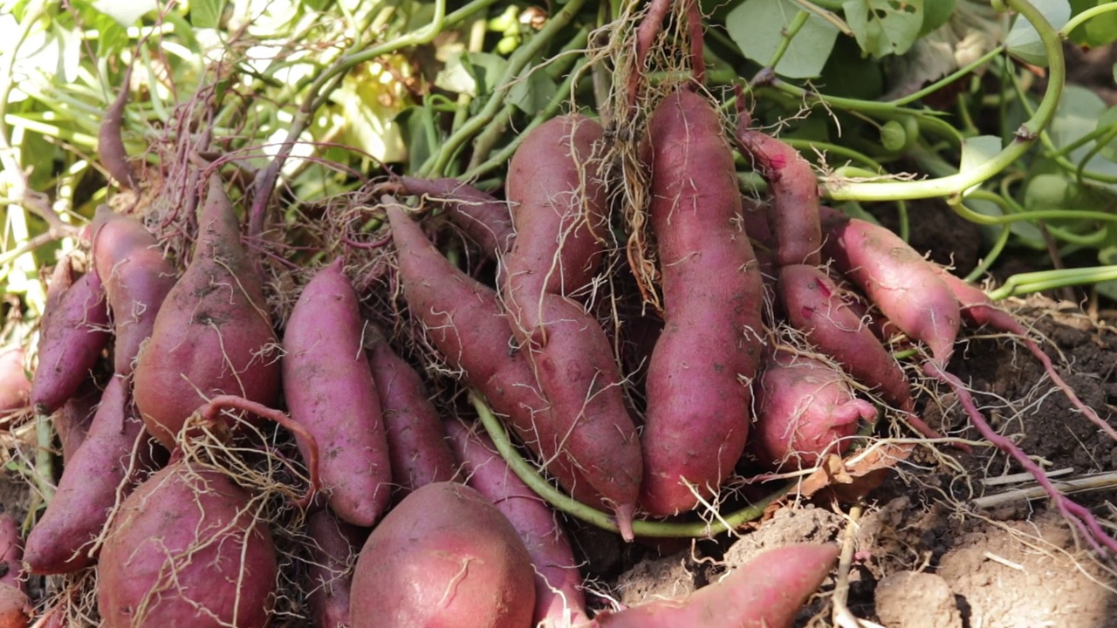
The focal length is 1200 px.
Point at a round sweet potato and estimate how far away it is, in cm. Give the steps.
Location: (187, 555)
Opposite edges: (98, 568), (271, 543)
Size in pixels = sqrt((271 - 98)**2 + (568 - 543)**2) = 175 px
Actual size ~ 8.0 cm
Depth = focal length * actual size / size in pixels = 1200 * 8.0 / 175 = 54.9 cm
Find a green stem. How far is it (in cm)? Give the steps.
Location: (600, 515)
Opposite edges: (482, 424), (757, 517)
Size in pixels = sqrt((757 - 482)**2 + (517 - 424)**2) = 290 px
Actual size ~ 14.1 cm
Depth = focal length * actual size / size in pixels = 1200 * 14.1 / 290 = 58.3 cm
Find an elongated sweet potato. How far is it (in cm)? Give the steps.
Location: (697, 310)
Opposite edges: (694, 505), (701, 96)
Size in pixels = sqrt((701 - 694)**2 + (505 - 96)**2) = 409 px
Actual size ~ 19.9 cm
Depth = focal length * actual size / size in pixels = 1200 * 19.9 / 409 = 58.4 cm
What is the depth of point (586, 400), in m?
0.570
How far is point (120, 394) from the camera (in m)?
0.633
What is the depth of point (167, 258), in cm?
68.4
